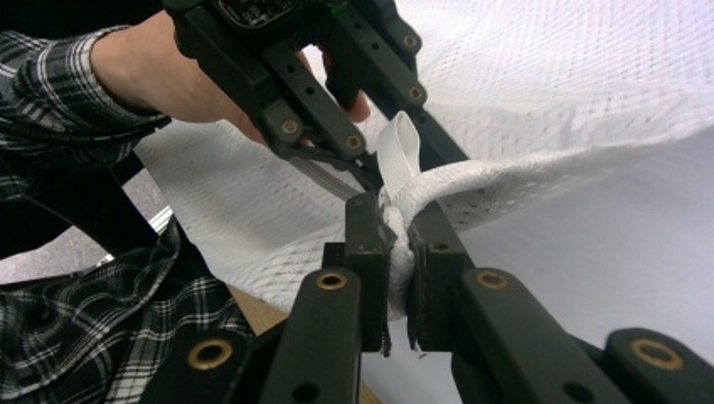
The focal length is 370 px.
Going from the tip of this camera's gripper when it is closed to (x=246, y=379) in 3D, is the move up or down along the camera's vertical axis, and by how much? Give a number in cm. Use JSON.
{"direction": "down", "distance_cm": 2.0}

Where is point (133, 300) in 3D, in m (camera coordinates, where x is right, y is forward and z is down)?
(-0.182, 0.298, 0.081)

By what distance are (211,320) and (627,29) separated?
1.183 feet

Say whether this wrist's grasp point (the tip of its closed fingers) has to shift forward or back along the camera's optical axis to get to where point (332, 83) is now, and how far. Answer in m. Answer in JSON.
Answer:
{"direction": "forward", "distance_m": 0.060}

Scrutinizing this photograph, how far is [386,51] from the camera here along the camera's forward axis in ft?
0.449

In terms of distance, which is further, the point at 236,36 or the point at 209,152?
the point at 209,152

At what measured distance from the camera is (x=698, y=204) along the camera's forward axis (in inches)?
6.51

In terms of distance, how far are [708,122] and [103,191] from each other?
1.903 ft

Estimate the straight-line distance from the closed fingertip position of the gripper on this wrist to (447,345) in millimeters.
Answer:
43

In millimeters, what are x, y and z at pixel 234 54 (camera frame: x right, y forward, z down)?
(-40, 122, -49)

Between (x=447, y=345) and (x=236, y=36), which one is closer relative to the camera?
(x=447, y=345)

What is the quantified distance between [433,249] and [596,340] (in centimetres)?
12.0

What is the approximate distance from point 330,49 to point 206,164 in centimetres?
17.1

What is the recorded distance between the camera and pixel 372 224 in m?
0.089

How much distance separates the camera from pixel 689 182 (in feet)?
0.564

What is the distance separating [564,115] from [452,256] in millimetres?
186

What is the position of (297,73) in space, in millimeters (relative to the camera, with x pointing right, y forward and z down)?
(-21, 130, -46)

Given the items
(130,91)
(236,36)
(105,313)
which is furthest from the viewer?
(105,313)

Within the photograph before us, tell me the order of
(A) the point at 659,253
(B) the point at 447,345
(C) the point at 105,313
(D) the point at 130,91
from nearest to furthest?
(B) the point at 447,345, (A) the point at 659,253, (D) the point at 130,91, (C) the point at 105,313

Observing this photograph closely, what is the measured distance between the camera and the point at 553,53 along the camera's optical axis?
9.81 inches

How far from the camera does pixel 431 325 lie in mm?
77

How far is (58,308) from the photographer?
293mm

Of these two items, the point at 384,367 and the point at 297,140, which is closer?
the point at 297,140

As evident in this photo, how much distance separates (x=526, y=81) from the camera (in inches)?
9.48

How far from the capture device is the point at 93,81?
197 millimetres

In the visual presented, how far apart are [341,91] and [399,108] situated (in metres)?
0.040

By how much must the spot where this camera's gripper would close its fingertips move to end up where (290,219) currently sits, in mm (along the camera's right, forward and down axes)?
(-50, 120, 5)
